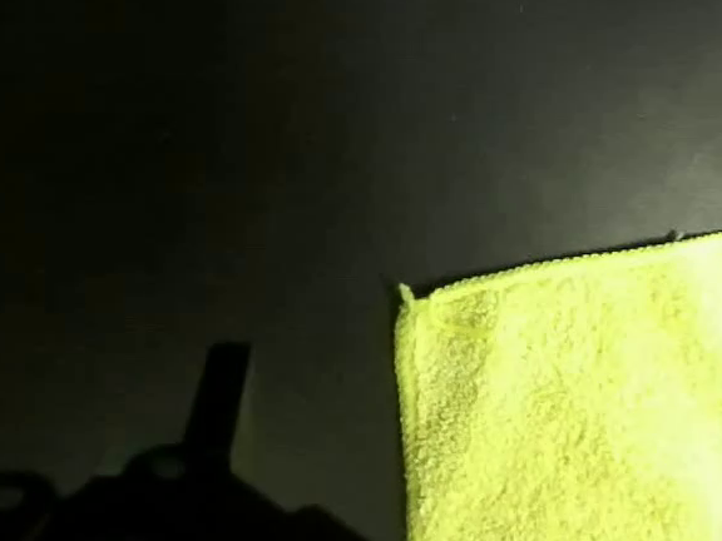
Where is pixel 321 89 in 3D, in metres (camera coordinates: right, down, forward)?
(-0.012, -0.054, 0.270)

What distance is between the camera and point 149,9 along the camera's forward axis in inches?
10.02

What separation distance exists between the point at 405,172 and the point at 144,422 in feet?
0.360

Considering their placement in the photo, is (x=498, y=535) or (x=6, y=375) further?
(x=498, y=535)

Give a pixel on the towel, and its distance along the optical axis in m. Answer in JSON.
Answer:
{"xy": [591, 420], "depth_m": 0.313}

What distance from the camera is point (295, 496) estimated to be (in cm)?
29.3

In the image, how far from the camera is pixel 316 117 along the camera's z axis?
0.890 ft

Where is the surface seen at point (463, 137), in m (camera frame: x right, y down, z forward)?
(0.031, -0.041, 0.283)

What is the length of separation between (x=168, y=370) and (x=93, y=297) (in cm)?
3.1

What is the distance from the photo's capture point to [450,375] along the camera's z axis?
0.968ft

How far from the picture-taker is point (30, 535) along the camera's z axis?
0.329 ft

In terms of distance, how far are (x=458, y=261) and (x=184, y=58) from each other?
0.340 ft

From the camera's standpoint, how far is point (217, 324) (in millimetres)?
277

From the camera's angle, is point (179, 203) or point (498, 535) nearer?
point (179, 203)

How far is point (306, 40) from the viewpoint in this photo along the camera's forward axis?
0.266 metres

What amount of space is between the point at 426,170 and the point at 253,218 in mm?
55

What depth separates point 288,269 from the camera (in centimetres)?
27.8
